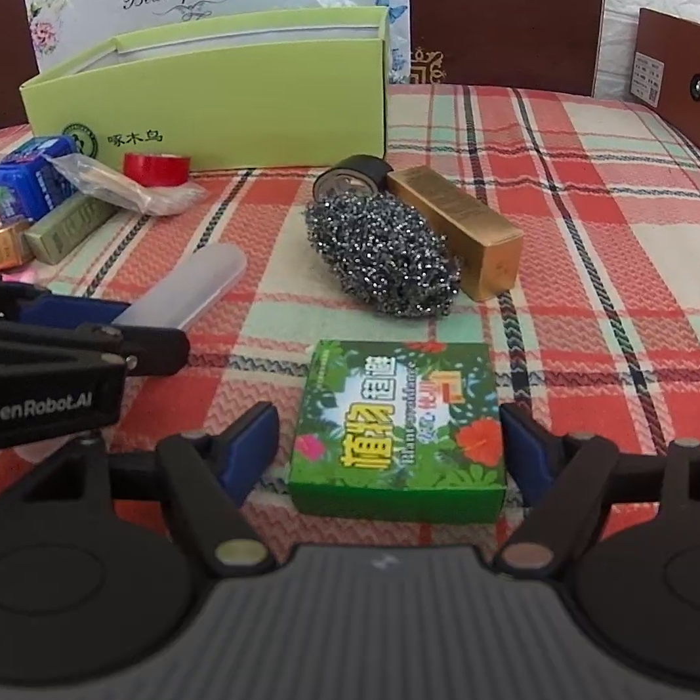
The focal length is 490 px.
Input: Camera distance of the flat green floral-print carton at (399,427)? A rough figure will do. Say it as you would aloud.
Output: Twelve centimetres.
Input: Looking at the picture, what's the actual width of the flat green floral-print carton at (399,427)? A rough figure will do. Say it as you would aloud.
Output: Five centimetres.
